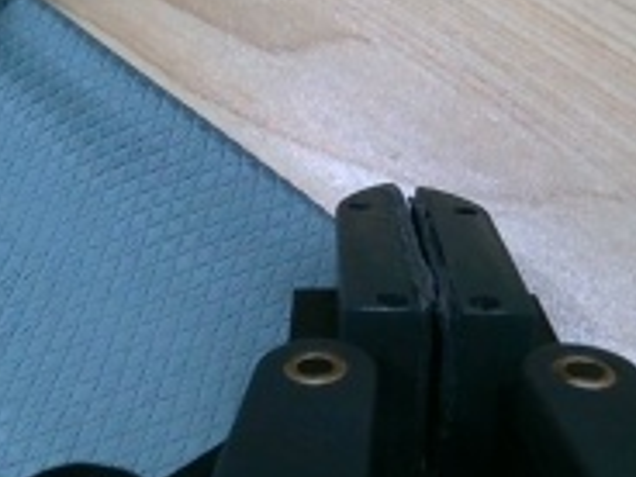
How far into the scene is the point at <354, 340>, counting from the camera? ~7.7 cm
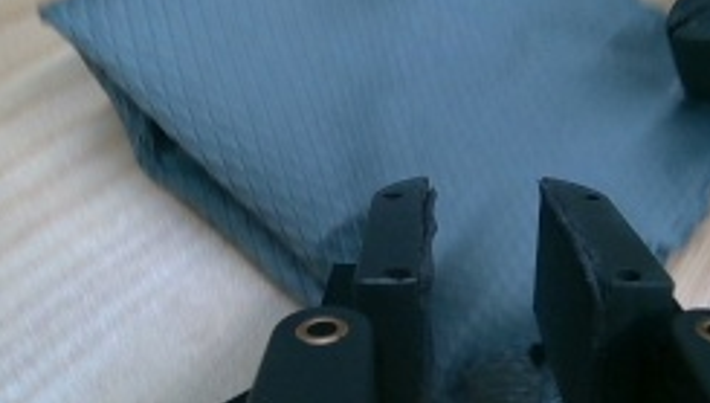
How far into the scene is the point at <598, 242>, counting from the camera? ~7.5 cm
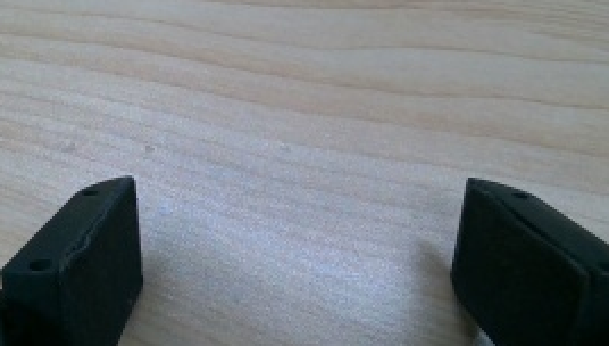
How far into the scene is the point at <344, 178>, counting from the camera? ~11.9 cm
